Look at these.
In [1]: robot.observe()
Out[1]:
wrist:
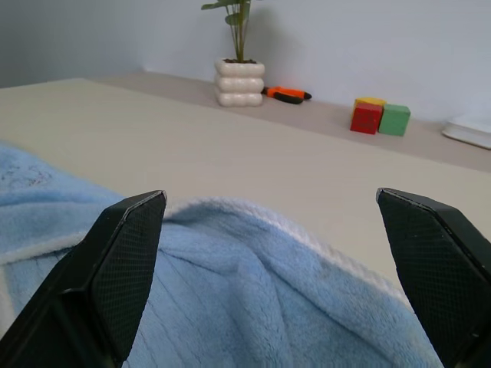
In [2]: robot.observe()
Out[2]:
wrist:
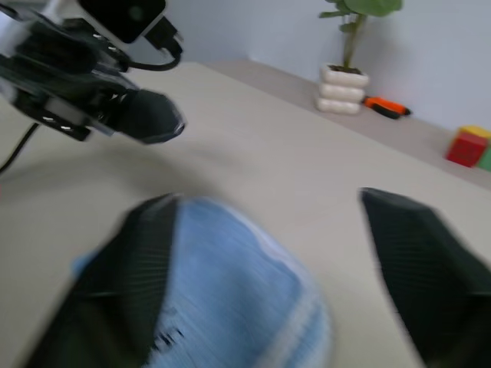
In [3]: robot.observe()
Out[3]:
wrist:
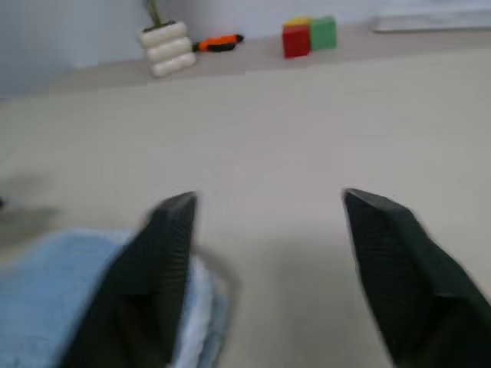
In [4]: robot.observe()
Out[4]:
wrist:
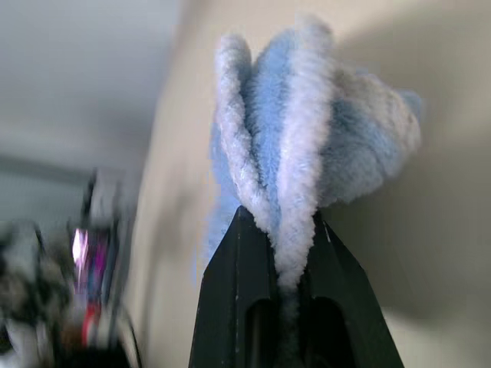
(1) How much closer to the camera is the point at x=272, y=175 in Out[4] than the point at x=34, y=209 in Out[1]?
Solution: 149 mm
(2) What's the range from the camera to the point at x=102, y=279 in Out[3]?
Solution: 66 mm
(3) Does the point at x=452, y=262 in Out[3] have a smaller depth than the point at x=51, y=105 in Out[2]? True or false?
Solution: true
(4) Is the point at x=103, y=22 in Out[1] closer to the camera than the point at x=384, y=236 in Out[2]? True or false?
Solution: false
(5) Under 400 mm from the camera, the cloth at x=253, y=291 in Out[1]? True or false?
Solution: true
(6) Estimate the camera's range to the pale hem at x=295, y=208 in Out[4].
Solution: 62 mm
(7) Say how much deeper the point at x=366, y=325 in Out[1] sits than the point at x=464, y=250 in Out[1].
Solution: 88 mm
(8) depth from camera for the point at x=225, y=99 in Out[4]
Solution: 75 mm
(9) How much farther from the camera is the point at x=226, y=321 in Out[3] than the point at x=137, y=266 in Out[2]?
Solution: 93 mm
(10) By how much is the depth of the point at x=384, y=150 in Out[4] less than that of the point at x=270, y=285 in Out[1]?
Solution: 94 mm
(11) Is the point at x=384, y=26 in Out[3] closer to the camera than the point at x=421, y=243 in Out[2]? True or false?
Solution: false
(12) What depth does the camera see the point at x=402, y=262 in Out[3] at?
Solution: 66 mm
